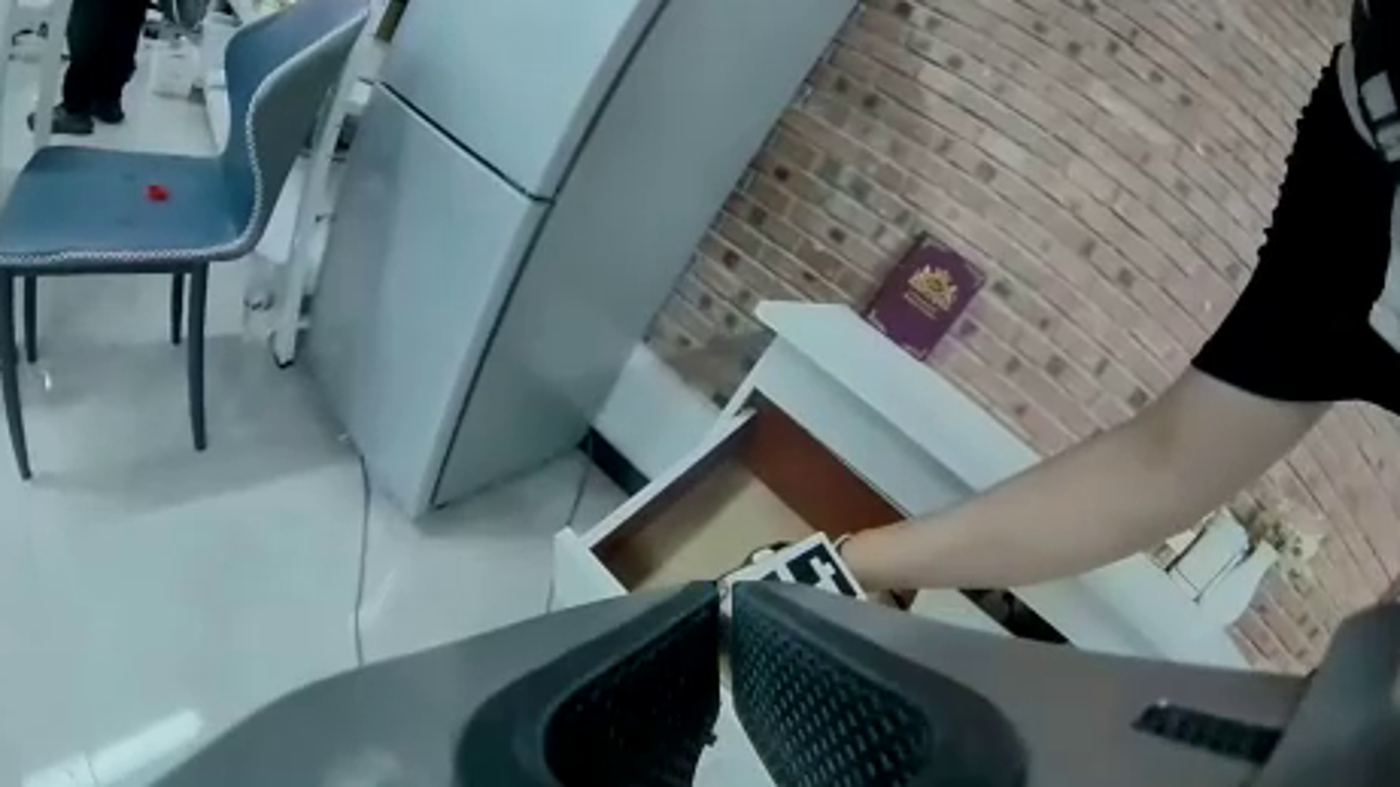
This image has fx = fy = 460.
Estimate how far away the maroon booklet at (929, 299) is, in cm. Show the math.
Physical size ≈ 15.8 cm
Edges: (891, 270), (954, 318)
Apparent size = sqrt((954 - 891)^2 + (318 - 270)^2) = 79 px
Depth = focal length * physical size / apparent size = 460 * 15.8 / 79 = 92.0 cm
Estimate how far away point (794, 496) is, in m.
0.570
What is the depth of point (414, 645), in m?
0.604
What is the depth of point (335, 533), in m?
0.665
